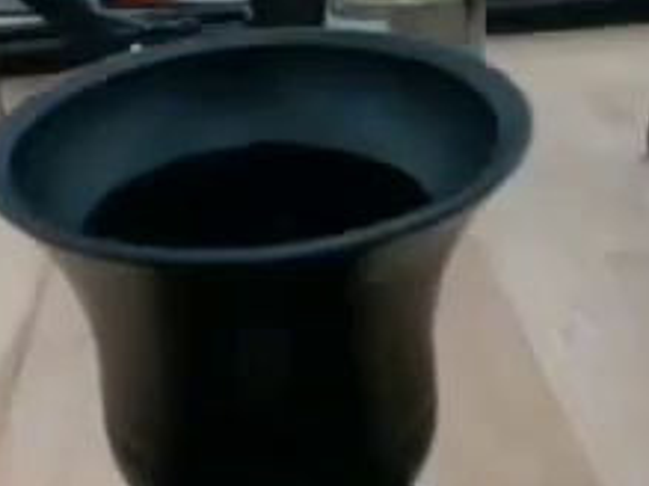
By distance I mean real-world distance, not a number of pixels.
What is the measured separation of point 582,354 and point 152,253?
31.4 cm

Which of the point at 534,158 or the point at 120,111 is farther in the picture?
the point at 534,158

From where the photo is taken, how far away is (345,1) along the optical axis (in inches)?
18.22

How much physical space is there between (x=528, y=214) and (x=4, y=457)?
26.1cm

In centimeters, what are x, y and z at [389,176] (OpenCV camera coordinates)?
(0.5, -0.5, 8.1)

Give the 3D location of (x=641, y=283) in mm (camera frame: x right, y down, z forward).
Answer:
(121, 16, 399)

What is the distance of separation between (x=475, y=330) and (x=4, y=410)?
6.98 inches

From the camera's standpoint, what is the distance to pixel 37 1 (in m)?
0.66

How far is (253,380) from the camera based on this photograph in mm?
67

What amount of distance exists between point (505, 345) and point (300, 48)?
29.3 centimetres

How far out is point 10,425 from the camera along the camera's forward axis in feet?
1.06

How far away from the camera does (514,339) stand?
14.43 inches

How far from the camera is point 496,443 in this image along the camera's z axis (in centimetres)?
31.4

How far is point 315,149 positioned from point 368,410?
0.077ft

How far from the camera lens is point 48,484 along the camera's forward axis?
0.30 meters

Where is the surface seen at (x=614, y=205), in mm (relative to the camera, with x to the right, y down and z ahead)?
(128, -16, 462)

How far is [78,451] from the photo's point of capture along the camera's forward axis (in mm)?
311

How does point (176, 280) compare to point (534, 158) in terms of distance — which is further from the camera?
point (534, 158)

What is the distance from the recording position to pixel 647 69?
24.64 inches
